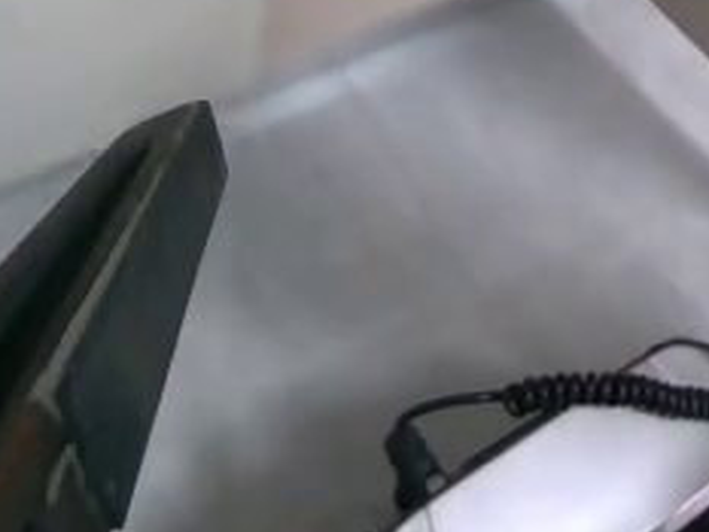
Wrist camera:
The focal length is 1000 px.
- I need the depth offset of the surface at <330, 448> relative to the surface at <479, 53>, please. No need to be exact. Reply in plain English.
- Estimated -0.15 m.
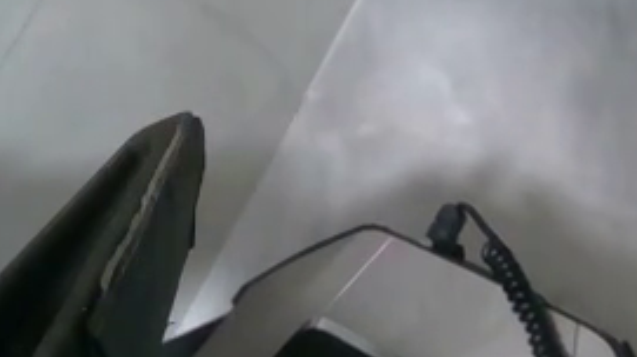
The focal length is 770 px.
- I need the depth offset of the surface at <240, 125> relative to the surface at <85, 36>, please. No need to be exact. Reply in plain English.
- Estimated 0.18 m.
